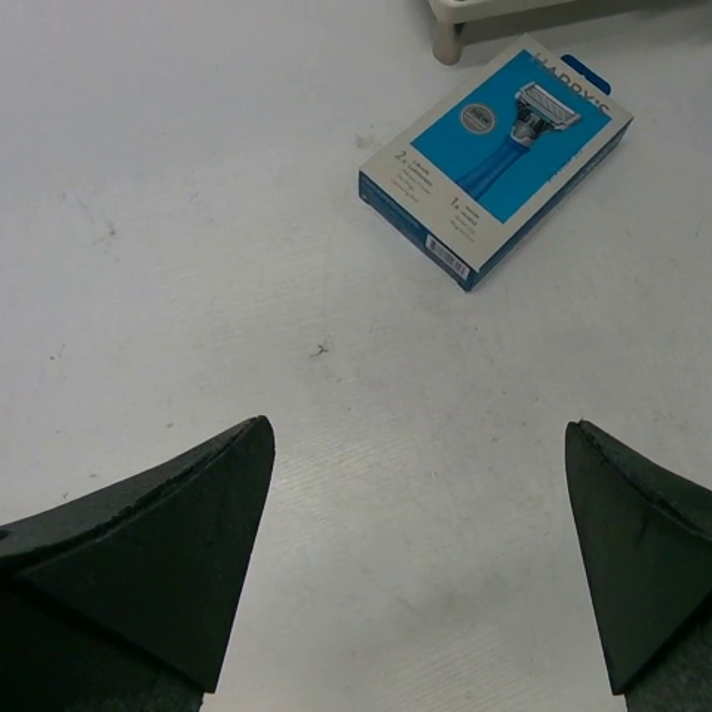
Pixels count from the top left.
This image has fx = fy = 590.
Input: Grasp planning: width of the light blue razor pack at pixel (491,159)? Answer in cm. Leave out the unit.
Output: 11.3
Input: How far off is the light blue razor pack at pixel (491,159) from whoever took this picture? Answer in cm. Leave out the unit.
Output: 41.8
